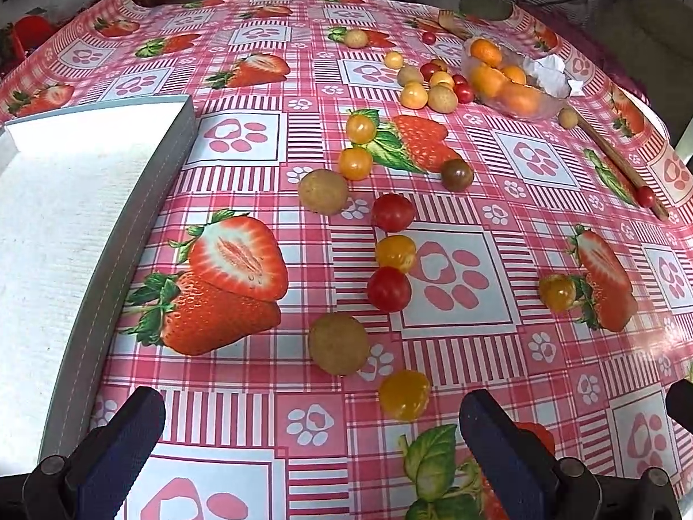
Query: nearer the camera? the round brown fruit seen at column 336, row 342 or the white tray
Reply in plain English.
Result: It looks like the round brown fruit is nearer.
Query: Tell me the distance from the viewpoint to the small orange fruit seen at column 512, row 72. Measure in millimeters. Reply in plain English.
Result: The depth is 288 mm.
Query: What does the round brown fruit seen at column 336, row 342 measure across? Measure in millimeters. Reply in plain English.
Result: Around 25 mm across.
